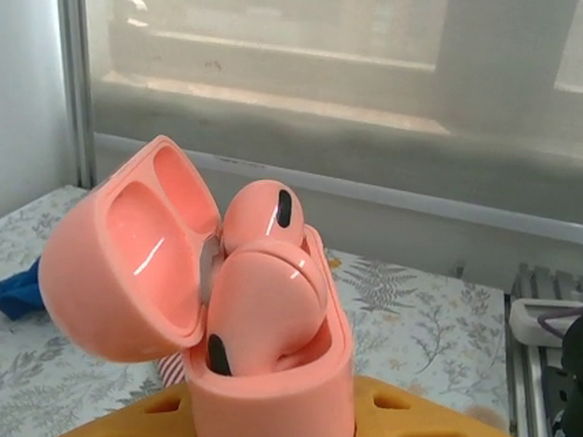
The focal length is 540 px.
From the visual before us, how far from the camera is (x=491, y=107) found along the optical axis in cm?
76.1

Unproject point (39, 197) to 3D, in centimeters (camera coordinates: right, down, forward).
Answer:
(-42.8, -3.6, 89.7)

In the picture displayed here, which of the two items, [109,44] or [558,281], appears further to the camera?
[109,44]

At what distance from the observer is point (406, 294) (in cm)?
69.7

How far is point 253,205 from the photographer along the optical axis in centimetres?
7.6

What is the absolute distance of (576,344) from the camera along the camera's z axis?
1.450 feet

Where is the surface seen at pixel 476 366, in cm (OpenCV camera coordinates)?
(19.7, 15.8, 58.8)

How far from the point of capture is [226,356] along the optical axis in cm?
6.3

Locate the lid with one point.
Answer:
(129, 250)

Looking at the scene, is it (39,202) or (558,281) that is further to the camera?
(39,202)

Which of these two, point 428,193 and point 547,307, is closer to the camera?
point 547,307

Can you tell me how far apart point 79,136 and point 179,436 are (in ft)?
3.002

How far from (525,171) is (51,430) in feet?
2.221

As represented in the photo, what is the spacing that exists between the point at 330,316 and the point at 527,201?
0.800 meters

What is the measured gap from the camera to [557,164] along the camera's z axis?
76.6 cm

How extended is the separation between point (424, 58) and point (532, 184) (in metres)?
0.239

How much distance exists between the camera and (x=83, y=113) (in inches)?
35.00

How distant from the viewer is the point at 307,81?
0.823m
